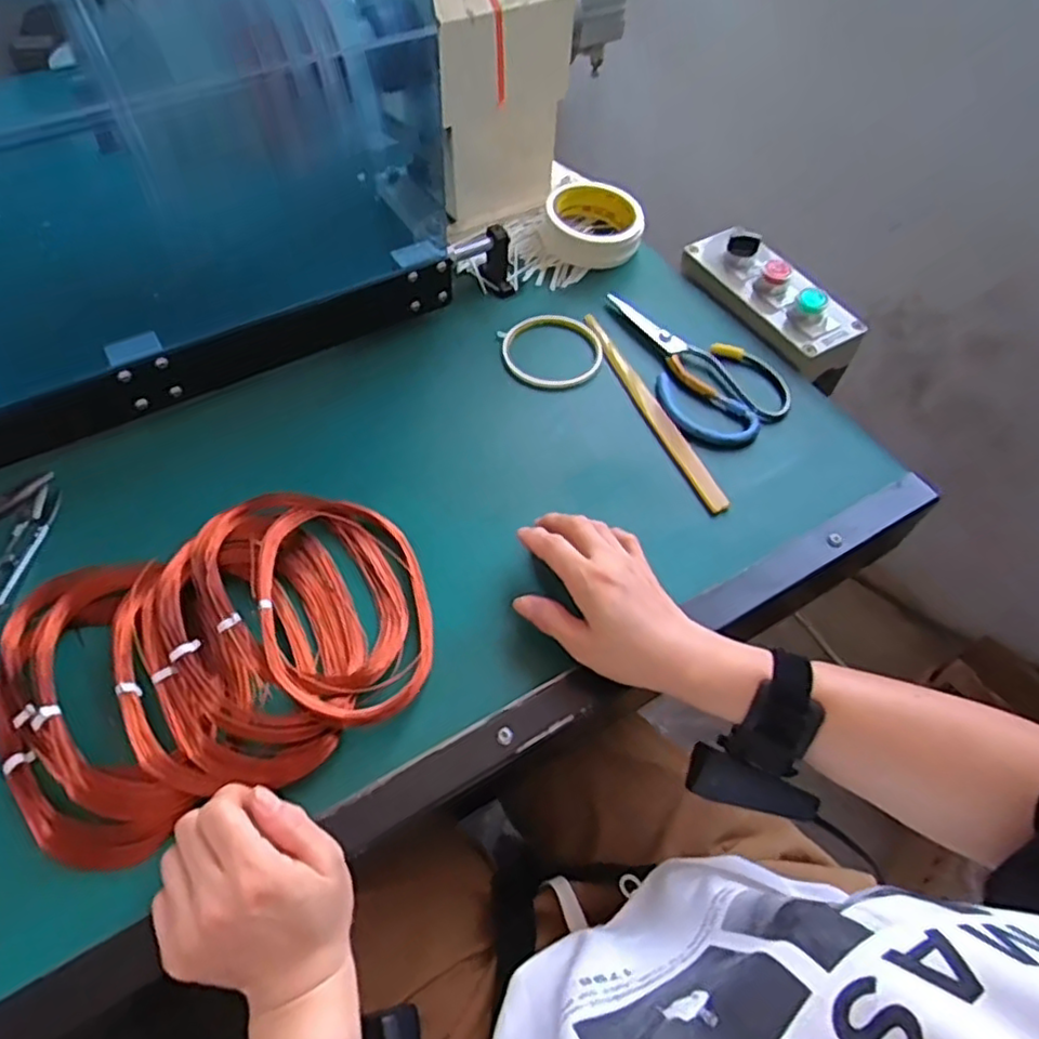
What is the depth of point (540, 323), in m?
0.605
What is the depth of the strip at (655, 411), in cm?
58.3
